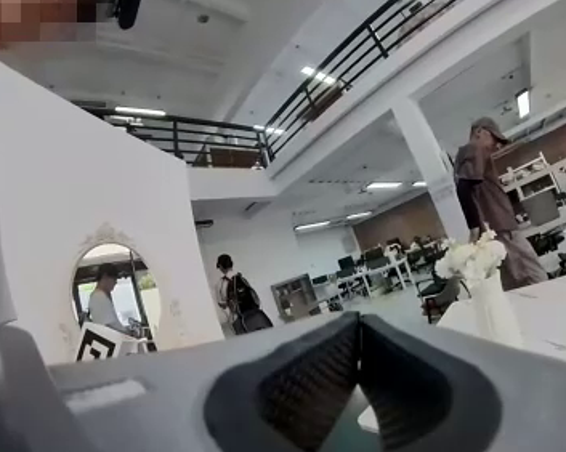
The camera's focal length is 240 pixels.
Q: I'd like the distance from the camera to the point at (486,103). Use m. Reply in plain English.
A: Close to 2.47 m.
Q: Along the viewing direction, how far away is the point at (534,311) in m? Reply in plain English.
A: It's roughly 0.45 m from the lens.
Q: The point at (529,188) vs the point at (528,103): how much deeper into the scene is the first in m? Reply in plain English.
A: Estimated 1.79 m.
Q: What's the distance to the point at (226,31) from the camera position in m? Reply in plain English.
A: 4.11 m.
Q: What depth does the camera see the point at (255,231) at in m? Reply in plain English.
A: Depth: 4.84 m.
